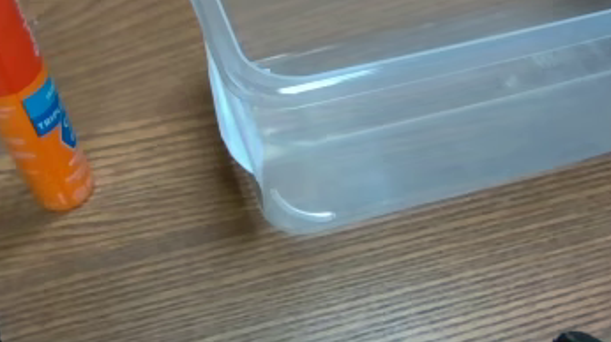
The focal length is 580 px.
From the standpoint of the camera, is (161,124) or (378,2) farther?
(378,2)

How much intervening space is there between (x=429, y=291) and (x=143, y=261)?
4.67 inches

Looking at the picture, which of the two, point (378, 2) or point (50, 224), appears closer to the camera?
point (50, 224)

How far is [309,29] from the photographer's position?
31.2cm

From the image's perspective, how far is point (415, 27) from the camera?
339 mm

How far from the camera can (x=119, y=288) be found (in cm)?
23.3

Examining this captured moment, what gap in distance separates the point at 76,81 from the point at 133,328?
0.497ft

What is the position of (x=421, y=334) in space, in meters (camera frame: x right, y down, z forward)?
(0.044, 0.062, 0.224)

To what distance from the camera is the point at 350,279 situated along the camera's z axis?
9.36 inches

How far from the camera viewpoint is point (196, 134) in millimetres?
285

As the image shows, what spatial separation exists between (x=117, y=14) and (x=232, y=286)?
7.89 inches

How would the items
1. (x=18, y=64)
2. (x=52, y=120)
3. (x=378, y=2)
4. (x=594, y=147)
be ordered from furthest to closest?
1. (x=378, y=2)
2. (x=594, y=147)
3. (x=52, y=120)
4. (x=18, y=64)

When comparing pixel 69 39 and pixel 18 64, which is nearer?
pixel 18 64

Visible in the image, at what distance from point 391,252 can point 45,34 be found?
24.0cm

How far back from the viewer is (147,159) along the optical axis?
27.4 centimetres

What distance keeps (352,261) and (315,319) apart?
30 mm

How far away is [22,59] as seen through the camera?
191 mm

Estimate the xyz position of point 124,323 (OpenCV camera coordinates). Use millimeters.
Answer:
(-71, 60, 223)

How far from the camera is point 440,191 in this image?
25.7 centimetres

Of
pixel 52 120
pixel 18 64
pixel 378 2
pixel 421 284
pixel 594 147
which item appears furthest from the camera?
pixel 378 2

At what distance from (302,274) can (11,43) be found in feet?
0.459

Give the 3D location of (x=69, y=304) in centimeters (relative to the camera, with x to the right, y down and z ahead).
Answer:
(-9.5, 5.4, 22.8)

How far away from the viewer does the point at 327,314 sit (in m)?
0.228
